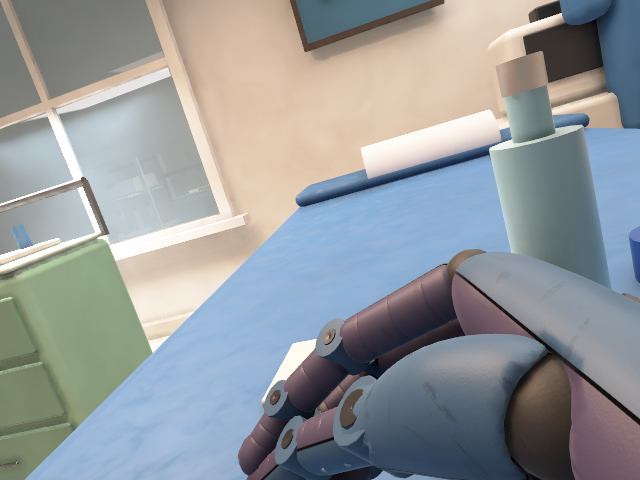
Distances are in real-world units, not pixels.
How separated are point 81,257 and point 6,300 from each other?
0.996ft

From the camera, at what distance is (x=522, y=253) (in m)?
0.294

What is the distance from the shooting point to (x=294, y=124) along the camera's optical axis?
2.621 meters

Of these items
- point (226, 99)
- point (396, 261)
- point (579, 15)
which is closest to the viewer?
point (396, 261)

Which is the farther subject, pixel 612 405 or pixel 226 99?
pixel 226 99

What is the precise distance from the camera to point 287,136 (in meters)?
2.644

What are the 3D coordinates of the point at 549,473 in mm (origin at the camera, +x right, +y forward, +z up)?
(39, 76, -40)

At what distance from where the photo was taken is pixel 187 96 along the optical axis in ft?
8.316

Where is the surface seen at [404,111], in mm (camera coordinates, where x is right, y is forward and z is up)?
(478, 2522, 726)

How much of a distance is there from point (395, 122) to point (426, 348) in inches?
101.16

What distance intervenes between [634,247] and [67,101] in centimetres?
298.6

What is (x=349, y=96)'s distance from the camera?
2.542 meters

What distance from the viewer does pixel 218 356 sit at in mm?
502

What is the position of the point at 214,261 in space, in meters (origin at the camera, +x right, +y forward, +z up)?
(-0.687, 2.905, -0.140)

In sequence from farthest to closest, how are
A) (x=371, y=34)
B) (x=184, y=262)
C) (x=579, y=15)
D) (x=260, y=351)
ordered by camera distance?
(x=184, y=262) > (x=371, y=34) > (x=579, y=15) > (x=260, y=351)

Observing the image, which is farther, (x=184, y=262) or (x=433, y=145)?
(x=184, y=262)

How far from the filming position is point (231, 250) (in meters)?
2.870

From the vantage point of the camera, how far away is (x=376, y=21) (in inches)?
92.15

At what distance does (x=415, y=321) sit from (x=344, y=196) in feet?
4.609

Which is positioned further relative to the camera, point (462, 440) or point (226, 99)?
point (226, 99)

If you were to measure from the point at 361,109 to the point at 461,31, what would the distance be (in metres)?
0.658

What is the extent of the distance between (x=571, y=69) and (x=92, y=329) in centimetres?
202.1

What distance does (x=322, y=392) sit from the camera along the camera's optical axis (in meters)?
0.162
